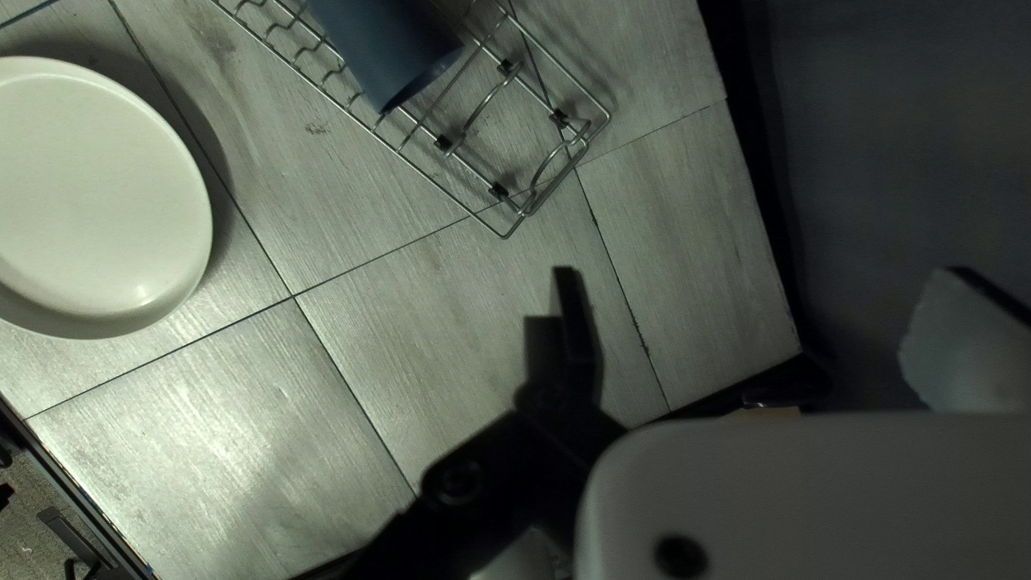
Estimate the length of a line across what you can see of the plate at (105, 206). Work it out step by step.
True size ≈ 24.1 cm
Edge pixels: (106, 77), (106, 337)
Apparent size = 337 - 77 = 260 px
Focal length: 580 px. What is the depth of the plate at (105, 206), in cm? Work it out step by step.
Depth = focal length * true size / apparent size = 580 * 24.1 / 260 = 53.8 cm
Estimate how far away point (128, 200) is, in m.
0.53
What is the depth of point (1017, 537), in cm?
6.7
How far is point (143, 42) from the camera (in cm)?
49.5
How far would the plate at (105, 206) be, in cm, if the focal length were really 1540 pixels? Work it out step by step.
Depth = focal length * true size / apparent size = 1540 * 24.1 / 260 = 142.7 cm
